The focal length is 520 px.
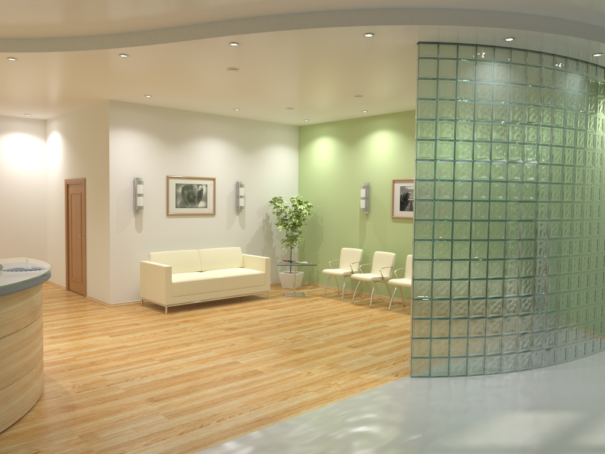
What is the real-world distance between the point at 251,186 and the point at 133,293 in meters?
3.09

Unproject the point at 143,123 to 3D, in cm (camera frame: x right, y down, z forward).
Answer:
(-267, -174, 879)

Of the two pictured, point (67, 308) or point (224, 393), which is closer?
point (224, 393)

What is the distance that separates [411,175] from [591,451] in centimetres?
584

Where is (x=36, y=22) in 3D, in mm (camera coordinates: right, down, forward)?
(-2618, -2014, 5153)

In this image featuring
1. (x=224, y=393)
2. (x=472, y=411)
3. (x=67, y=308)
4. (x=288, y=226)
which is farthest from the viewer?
(x=288, y=226)

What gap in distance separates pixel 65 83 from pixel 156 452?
18.1ft

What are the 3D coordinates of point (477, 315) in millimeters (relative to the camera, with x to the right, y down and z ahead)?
(1790, 906, 5372)

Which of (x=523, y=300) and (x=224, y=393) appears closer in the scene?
(x=224, y=393)

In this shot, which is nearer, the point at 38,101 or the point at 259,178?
the point at 38,101

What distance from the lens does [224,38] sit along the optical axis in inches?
201

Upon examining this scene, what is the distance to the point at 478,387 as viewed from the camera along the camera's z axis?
5.07 m

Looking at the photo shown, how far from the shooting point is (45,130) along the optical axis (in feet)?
35.2

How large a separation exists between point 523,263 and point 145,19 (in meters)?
4.53

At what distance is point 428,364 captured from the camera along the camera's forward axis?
210 inches

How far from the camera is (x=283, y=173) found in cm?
1092

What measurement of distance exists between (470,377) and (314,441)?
2193mm

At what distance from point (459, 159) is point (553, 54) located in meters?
1.59

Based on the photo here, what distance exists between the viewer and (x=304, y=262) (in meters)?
9.77

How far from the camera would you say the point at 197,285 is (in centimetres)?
842

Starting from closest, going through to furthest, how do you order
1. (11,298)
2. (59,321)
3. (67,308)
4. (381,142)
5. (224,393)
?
(11,298)
(224,393)
(59,321)
(67,308)
(381,142)

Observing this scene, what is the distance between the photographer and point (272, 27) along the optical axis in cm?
488

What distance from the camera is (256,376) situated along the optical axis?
531 centimetres
